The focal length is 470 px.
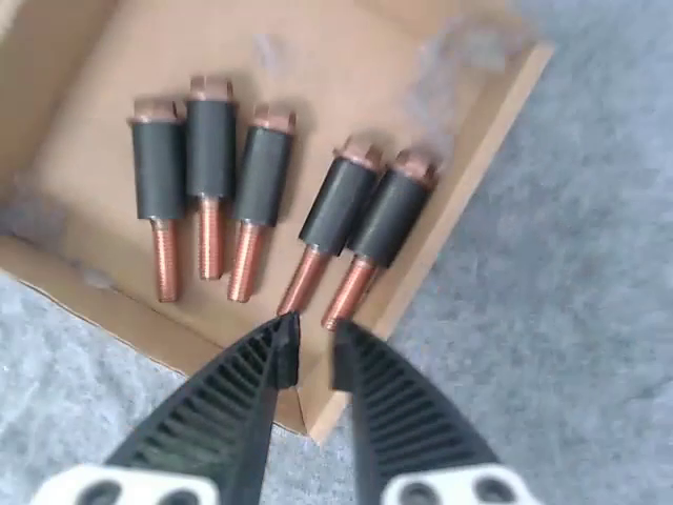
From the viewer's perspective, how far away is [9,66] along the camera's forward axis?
5.97 inches

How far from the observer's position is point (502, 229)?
19.1 centimetres

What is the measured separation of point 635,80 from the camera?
0.193 metres

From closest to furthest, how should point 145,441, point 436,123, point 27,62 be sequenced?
1. point 145,441
2. point 27,62
3. point 436,123

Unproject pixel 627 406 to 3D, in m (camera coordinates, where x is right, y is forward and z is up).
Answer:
(0.116, 0.196, -0.063)

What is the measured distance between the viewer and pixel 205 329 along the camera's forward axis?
193 millimetres

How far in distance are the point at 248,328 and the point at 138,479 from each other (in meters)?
0.120

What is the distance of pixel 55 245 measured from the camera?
0.616 feet

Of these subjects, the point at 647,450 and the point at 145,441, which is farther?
the point at 647,450

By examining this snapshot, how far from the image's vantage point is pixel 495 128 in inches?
6.34

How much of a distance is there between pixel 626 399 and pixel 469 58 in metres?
0.153

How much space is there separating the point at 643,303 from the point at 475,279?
7.0 centimetres

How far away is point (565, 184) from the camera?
0.193m

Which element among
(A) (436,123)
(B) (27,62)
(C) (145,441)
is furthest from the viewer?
(A) (436,123)

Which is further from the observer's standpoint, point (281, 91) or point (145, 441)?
point (281, 91)

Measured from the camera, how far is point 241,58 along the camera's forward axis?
18.3cm

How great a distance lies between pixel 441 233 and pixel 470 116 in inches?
2.23

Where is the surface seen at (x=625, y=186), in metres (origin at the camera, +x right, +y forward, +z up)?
(0.113, 0.193, 0.027)

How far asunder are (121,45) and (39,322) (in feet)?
0.363

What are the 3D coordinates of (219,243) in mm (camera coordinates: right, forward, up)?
(-51, 188, 4)

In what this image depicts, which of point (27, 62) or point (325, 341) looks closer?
point (27, 62)

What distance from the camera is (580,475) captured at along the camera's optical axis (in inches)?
7.71

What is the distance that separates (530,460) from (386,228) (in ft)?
0.369
